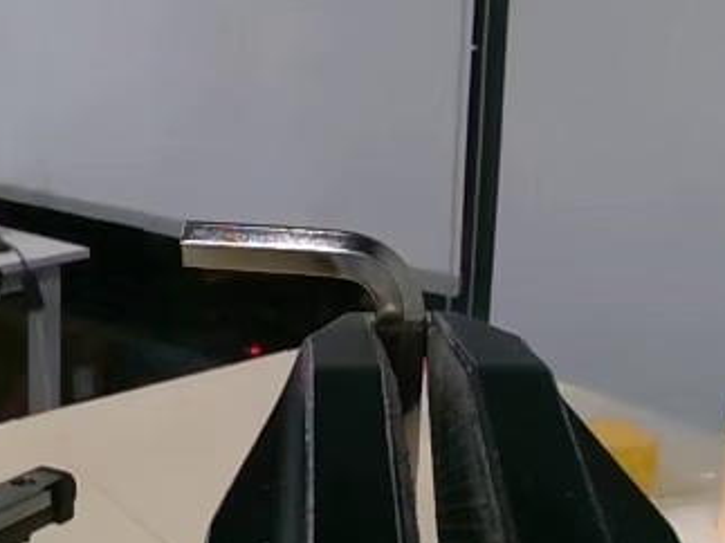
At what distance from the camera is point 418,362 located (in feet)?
0.326

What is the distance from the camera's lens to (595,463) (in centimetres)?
7.1

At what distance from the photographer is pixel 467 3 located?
3.265 feet

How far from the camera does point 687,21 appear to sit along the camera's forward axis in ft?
2.854

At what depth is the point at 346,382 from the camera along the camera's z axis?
0.251 feet

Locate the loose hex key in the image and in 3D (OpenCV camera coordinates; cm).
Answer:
(299,245), at (-0.7, -0.3, 10.2)

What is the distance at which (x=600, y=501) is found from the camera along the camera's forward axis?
0.068 metres

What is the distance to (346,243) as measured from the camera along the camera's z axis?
0.335ft

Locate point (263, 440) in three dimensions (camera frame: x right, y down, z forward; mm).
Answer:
(-8, 14, 74)

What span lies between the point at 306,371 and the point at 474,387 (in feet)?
0.049

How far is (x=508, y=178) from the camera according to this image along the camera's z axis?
3.191ft

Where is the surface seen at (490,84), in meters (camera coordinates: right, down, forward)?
(0.136, -0.202, 0.977)
